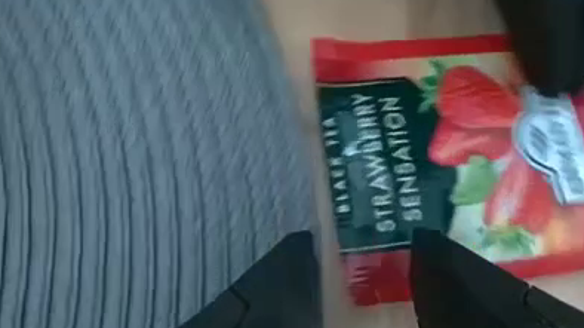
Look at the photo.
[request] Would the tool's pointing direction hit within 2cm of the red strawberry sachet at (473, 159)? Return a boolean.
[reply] False
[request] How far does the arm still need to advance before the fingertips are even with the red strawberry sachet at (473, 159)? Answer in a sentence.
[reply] The red strawberry sachet at (473, 159) lies ahead of the gripper tips, along the gripper axis, by 0.021m.
